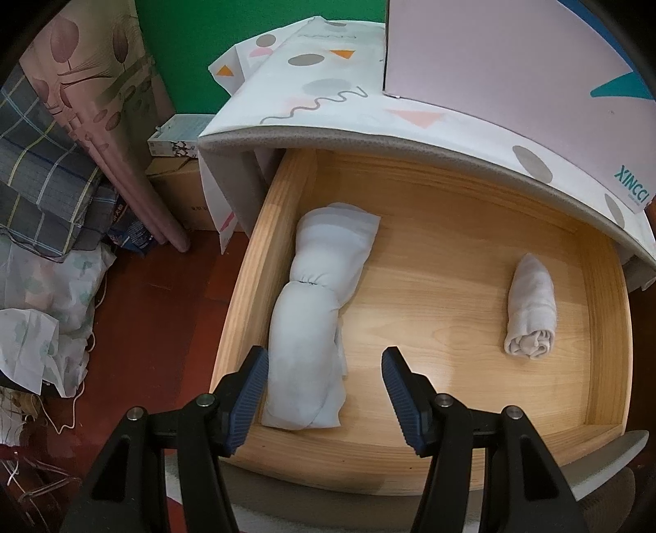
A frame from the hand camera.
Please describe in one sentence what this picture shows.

Two black gripper jaws are positioned before an open wooden drawer that holds a long white cloth bundle and a smaller rolled white cloth, with a patterned cover and a box on top of the furniture.

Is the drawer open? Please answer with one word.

Yes

In three-dimensional space, how far apart are the point at (234, 248) and the small white roll at (531, 312)? Answer in cm.

61.3 centimeters

Tell me the depth offset from the point at (333, 139) to the small white roll at (531, 312). Answer in cm.

4.7 centimeters

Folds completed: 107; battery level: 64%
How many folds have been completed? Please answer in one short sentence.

107 folds have been completed.

Where along the depth axis is the point at (353, 445), counting from the camera? Answer in cm.

16.8 centimeters

Next: the point at (215, 86) or the point at (234, 248), which is closer to the camera?

the point at (215, 86)

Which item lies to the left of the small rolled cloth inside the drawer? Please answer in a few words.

The long white bundle

